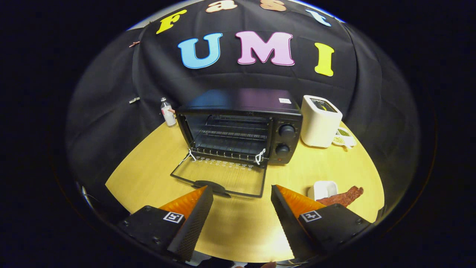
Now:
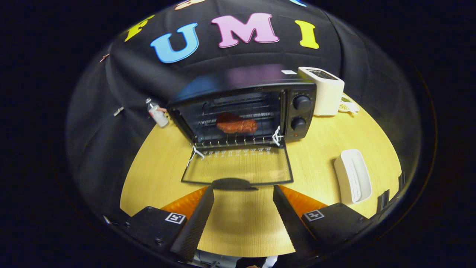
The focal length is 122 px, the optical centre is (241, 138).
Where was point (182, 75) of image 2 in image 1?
[199, 83]
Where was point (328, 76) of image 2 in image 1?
[329, 107]
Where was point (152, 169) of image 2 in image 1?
[149, 160]
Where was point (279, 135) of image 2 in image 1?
[263, 157]
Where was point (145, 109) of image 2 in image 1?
[158, 106]
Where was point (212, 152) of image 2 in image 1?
[204, 158]
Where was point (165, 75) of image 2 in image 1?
[184, 79]
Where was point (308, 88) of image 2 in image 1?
[295, 119]
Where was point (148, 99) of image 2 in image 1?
[163, 98]
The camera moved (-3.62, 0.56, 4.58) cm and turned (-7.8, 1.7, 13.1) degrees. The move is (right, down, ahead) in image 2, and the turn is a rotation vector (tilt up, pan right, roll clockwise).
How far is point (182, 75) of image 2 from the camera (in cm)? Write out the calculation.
Same point in image 1: (199, 83)
Lens distortion: too large to triangulate
Depth by eye: about 59.3 cm
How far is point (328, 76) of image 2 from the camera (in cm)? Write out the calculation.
Same point in image 1: (329, 107)
Lens distortion: too large to triangulate
Depth by eye: about 30.6 cm
